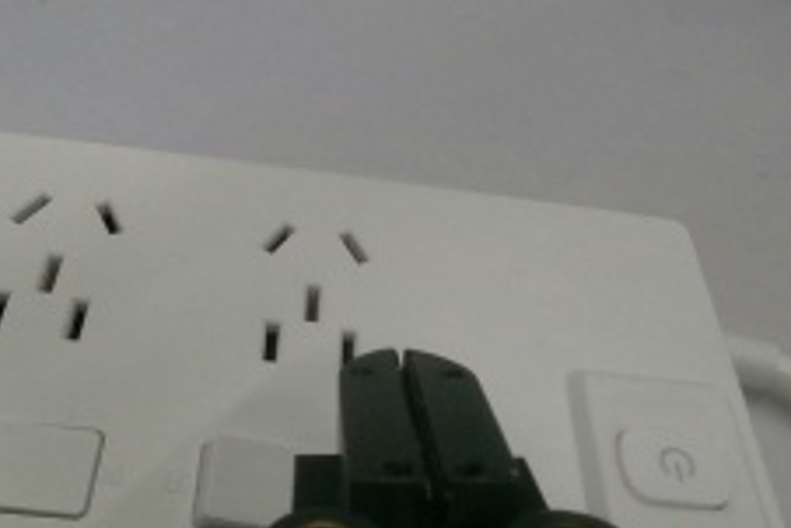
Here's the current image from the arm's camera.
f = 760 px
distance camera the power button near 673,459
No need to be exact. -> Approximately 0.12 m
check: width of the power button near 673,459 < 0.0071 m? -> No
